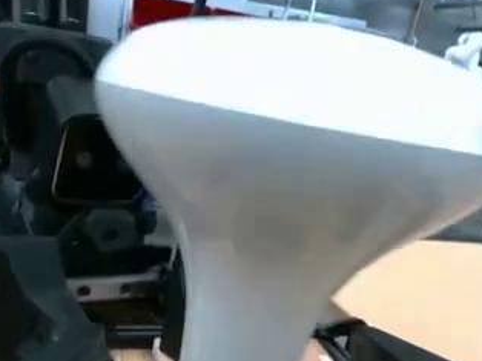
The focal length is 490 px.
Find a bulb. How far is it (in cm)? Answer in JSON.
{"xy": [312, 140], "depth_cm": 8.3}
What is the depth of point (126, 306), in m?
0.240
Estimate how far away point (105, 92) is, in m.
0.101
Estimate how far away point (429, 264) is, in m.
0.984
